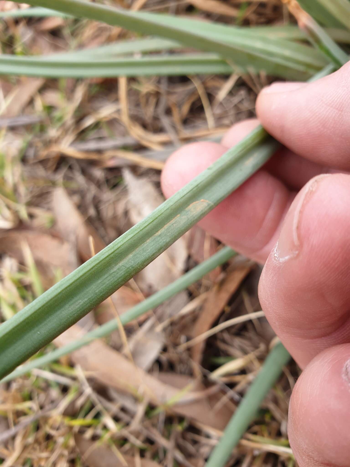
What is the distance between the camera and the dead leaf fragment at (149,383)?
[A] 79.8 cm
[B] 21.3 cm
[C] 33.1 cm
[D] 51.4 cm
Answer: B
